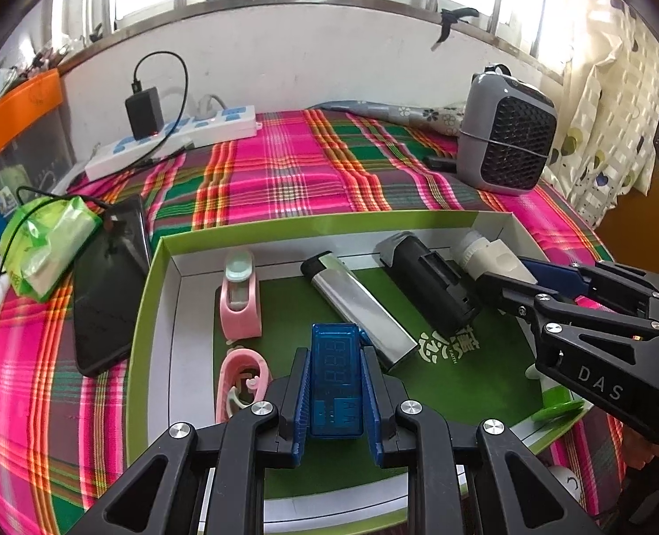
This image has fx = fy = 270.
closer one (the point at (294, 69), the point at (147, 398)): The point at (147, 398).
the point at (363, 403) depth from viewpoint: 0.097 metres.
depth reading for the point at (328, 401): 0.098 metres.
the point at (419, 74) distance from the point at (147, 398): 0.547 metres.
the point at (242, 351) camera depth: 0.109 metres.
